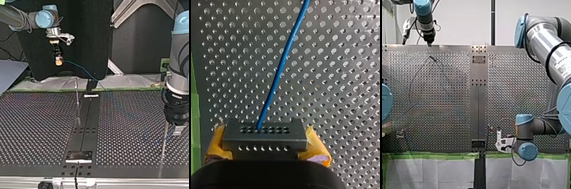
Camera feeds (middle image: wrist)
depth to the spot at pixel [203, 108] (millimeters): 424
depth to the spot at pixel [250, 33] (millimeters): 376
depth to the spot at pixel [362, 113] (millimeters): 413
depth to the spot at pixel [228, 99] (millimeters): 416
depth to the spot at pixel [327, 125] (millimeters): 424
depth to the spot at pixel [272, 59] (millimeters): 388
